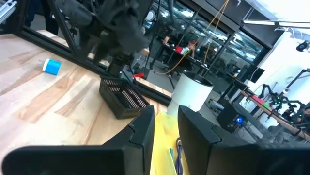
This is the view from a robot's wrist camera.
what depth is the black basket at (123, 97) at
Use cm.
54.5 centimeters
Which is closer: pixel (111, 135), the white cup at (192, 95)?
pixel (111, 135)
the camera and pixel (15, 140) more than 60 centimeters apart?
no
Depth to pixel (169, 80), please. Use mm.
3940 millimeters
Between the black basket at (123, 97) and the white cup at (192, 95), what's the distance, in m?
0.232 meters
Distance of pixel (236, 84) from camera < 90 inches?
no
